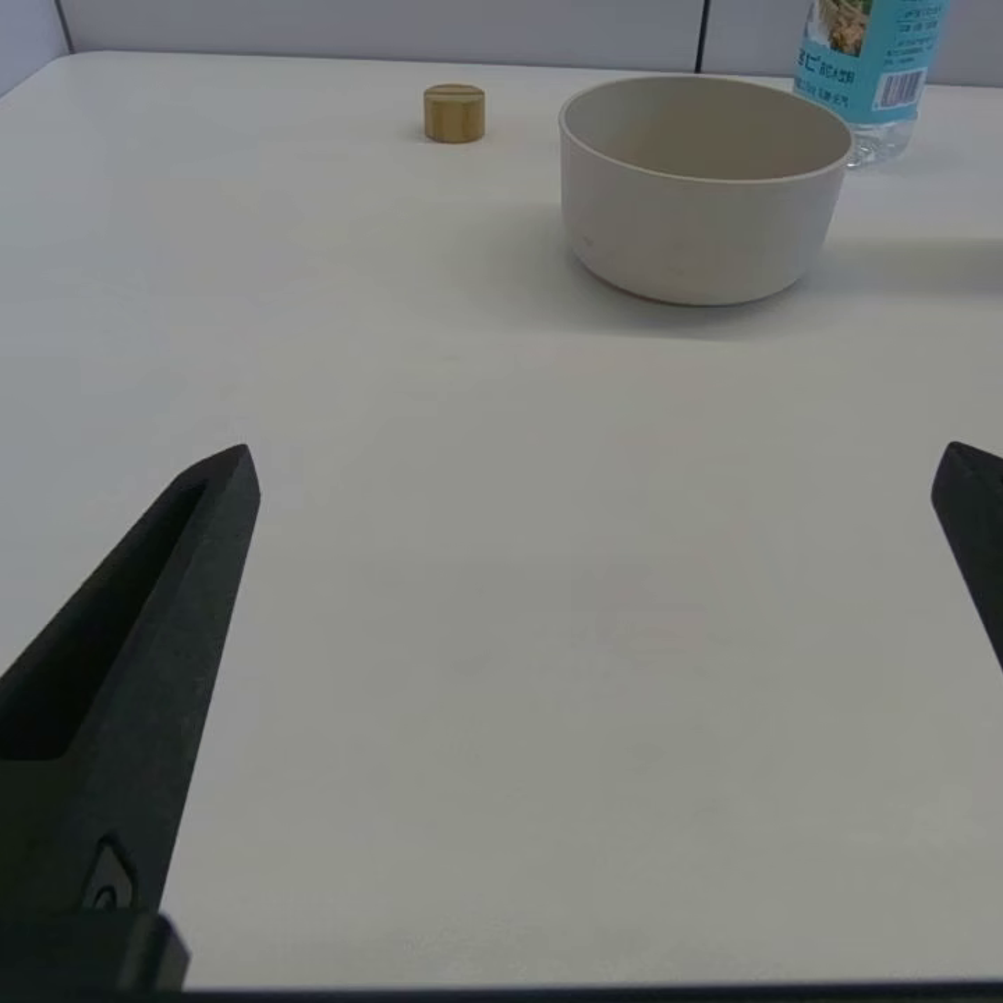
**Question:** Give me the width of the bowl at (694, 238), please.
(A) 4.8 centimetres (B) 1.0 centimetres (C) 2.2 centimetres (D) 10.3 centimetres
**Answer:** D

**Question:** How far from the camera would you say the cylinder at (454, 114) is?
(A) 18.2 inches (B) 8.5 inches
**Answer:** A

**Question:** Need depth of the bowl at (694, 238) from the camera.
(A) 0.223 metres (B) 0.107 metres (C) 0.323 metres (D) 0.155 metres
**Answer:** C

